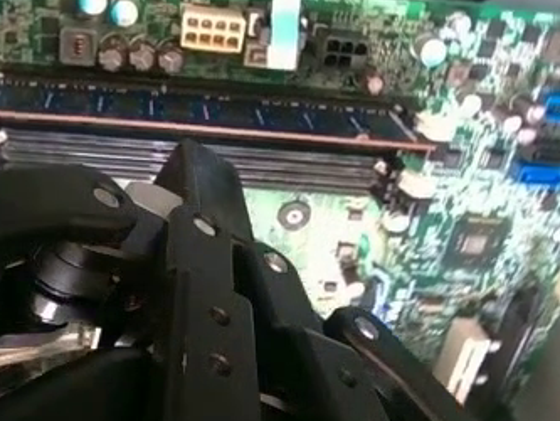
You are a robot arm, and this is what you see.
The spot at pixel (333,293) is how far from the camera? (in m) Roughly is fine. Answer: About 0.27 m.
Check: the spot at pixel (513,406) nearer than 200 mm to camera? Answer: no
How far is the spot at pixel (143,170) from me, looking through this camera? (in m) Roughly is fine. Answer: The camera is 0.22 m from the spot at pixel (143,170).
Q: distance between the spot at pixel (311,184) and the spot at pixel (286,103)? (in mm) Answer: roughly 36 mm
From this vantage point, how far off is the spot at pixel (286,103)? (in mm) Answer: I'd estimate 211 mm.
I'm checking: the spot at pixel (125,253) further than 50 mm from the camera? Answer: yes
